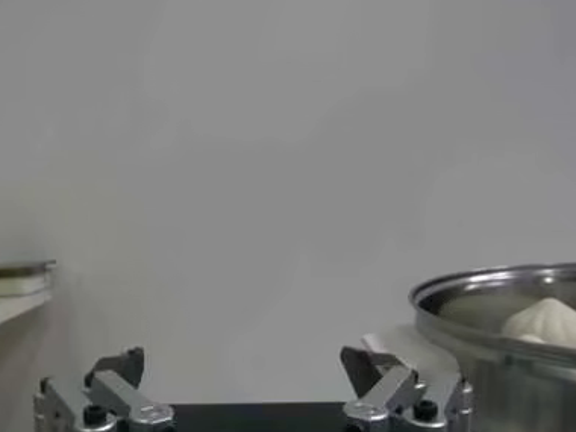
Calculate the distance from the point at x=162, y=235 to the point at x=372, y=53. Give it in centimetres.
Around 38 cm.

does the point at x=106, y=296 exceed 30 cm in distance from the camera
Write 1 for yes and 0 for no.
1

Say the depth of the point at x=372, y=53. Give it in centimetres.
Estimated at 69 cm.

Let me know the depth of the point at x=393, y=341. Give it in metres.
Roughly 0.37 m from the viewpoint.

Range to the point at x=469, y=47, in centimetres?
Approximately 69 cm.

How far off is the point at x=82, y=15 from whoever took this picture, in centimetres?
It's 67 cm away.

